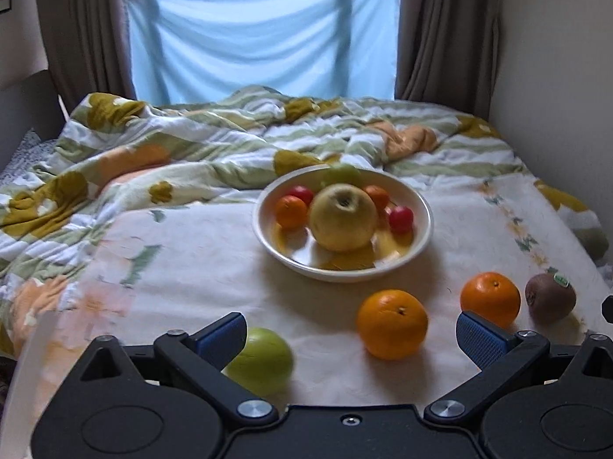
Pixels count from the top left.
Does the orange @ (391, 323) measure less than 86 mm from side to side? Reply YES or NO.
YES

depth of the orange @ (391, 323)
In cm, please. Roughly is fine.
~24 cm

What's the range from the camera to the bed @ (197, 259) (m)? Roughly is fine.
~0.33 m

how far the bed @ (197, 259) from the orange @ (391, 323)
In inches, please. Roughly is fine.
~9 in

